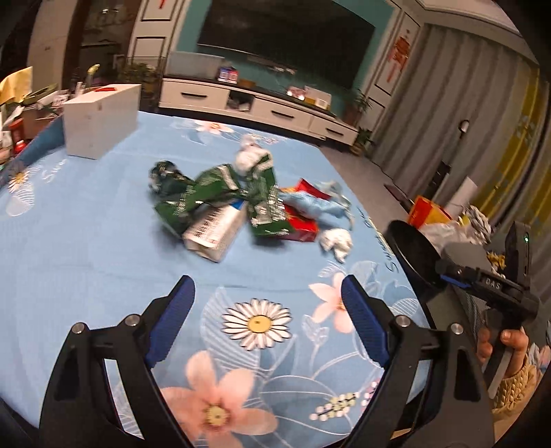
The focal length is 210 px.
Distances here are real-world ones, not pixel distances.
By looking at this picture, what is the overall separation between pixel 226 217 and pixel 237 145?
0.961ft

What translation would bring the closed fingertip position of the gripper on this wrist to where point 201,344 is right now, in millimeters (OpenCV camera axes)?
(-61, 80, 38)

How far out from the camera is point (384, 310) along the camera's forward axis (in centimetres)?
7.7

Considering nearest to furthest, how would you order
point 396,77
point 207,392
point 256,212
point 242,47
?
1. point 207,392
2. point 256,212
3. point 242,47
4. point 396,77

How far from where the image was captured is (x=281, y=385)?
0.16 m

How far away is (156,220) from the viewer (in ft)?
0.85

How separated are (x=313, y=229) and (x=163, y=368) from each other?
265mm

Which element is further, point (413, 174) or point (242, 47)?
point (413, 174)

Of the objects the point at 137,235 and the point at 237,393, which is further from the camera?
the point at 137,235

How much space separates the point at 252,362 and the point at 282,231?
0.16 meters

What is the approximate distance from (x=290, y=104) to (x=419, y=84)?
5.771 feet

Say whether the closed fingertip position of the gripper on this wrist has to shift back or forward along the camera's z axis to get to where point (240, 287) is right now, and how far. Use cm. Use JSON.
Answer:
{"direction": "forward", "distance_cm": 10.0}

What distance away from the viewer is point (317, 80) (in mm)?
1876

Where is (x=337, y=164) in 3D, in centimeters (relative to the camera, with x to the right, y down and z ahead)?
(69.3, -56.1, 194.1)

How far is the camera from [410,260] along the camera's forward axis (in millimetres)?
504

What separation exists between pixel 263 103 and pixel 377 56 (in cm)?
159.5

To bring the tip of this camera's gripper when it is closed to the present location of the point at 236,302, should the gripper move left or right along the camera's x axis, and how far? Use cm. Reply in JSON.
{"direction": "left", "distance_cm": 3.2}

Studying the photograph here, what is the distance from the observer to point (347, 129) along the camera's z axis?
6.764 ft

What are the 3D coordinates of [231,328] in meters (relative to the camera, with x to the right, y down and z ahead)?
(-0.035, 0.107, 0.190)

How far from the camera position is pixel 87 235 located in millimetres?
197

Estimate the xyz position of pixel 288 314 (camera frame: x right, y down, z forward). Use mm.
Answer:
(24, 105, 222)

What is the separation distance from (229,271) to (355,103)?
8.333 feet

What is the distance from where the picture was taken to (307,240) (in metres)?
0.32

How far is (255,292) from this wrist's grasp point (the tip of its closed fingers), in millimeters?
111

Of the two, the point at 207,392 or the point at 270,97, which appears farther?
the point at 270,97

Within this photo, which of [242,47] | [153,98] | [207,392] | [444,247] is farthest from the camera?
[242,47]

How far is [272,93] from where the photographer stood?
5.759 feet
